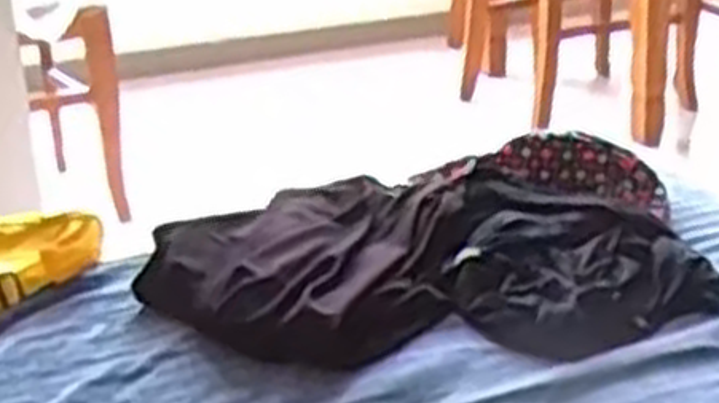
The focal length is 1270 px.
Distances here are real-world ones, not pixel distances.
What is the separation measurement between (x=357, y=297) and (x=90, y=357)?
0.220m

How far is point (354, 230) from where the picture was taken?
115.4 centimetres

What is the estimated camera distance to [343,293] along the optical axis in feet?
3.386

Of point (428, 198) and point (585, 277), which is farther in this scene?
point (428, 198)

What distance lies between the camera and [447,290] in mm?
1090

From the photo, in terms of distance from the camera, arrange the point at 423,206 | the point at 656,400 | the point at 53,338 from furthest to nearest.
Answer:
the point at 423,206 > the point at 53,338 > the point at 656,400

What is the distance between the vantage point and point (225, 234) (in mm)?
1162

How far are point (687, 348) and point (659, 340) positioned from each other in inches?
0.93

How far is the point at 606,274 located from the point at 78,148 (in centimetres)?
183.7

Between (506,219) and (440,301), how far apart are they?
0.127m

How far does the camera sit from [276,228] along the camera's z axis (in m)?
1.167

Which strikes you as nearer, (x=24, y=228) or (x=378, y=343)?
(x=378, y=343)

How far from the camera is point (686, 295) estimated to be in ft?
3.469

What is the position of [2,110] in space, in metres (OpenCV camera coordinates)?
(-0.506, -0.129, 1.835)

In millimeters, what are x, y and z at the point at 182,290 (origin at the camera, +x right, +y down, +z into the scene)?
(-151, 77, 1095)

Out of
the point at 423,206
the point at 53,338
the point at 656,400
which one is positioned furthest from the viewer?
the point at 423,206

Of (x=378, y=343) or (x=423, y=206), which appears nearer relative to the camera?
(x=378, y=343)

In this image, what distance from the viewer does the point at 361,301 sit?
1.027 meters

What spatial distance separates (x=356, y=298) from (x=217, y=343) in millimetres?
119

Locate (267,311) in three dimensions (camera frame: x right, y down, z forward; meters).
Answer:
(-0.074, 0.088, 1.019)

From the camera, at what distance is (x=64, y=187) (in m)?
2.725

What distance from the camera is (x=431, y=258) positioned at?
1122mm

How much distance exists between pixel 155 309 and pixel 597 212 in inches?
16.11
